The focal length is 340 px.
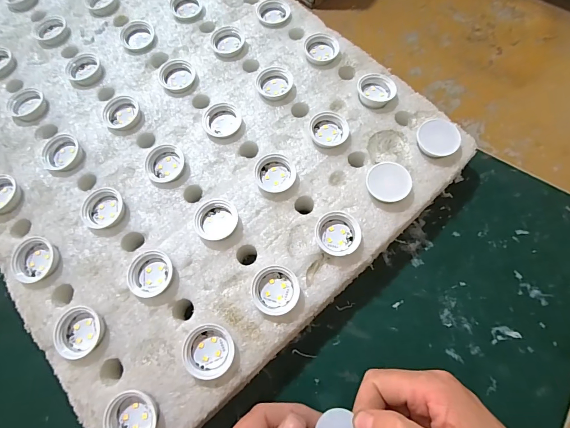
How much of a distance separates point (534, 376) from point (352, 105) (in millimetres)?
259

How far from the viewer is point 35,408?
0.264 metres

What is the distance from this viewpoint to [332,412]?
22.6cm

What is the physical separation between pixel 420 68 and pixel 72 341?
1.467 meters

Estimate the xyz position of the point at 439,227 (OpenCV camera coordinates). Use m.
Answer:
(0.137, 0.011, 0.311)

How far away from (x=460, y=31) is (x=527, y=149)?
2.019 ft

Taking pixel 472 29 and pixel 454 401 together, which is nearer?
pixel 454 401

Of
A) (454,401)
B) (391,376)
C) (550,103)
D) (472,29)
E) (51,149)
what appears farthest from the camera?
(472,29)

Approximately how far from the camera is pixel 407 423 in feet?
0.657

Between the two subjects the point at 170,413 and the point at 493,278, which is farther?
the point at 493,278

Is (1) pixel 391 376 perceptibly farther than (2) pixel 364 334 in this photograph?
No

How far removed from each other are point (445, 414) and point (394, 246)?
13.3 cm

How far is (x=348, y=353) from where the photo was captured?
27.6 centimetres

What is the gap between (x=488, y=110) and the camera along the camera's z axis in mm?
1228

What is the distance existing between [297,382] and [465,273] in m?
0.166

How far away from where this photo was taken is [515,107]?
4.068ft

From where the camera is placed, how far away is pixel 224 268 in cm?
26.3

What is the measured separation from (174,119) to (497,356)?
0.333 m

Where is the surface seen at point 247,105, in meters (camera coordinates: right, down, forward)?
(-0.035, -0.100, 0.314)

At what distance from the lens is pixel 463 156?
296 mm

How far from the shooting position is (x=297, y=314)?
25.2 centimetres

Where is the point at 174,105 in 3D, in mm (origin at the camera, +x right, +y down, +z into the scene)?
(-104, -102, 316)

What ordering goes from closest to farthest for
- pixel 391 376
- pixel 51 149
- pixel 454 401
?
pixel 454 401 < pixel 391 376 < pixel 51 149
